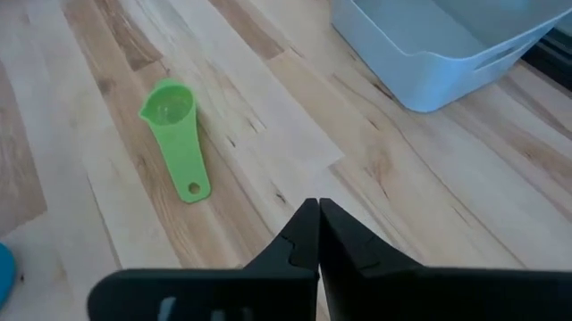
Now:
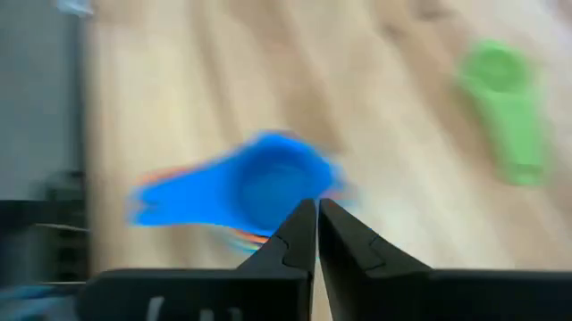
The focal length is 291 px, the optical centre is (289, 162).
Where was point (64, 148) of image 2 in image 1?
out of view
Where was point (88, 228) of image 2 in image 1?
out of view
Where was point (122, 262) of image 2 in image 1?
out of view
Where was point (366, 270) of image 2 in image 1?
on the gripper
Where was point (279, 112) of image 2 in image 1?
out of view
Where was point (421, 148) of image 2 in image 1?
[117, 187]
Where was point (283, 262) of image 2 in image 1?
on the gripper
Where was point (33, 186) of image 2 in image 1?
out of view
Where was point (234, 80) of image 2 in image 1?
out of view
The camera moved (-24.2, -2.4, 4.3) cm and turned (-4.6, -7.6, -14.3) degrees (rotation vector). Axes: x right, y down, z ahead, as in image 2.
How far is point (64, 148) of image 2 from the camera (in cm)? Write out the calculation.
Same point in image 1: out of view, so can't triangulate
Depth ≈ 28.1 cm
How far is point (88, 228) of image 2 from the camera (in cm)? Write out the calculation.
Same point in image 1: out of view, so can't triangulate
Depth ≈ 24.7 cm
